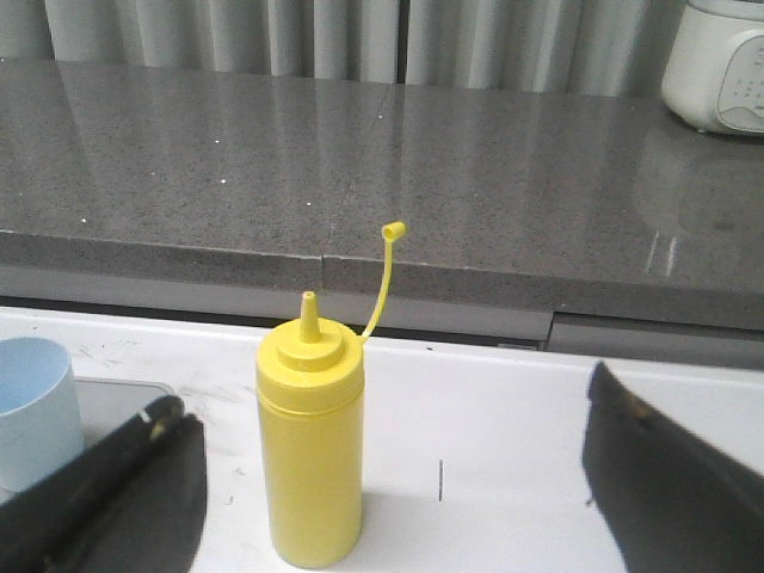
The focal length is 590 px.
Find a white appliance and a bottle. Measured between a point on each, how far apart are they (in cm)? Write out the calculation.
White appliance: at (712, 86), depth ≈ 82.6 cm
Bottle: at (312, 382), depth ≈ 31.0 cm
Difference across the image ≈ 59.2 cm
Depth difference = 82.6 - 31.0 = 51.6 cm
Distance = sqrt(difference across the image^2 + depth difference^2) = sqrt(59.2^2 + 51.6^2) = 78.5 cm
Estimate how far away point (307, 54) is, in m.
1.141
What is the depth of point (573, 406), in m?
0.529
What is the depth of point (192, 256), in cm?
56.9
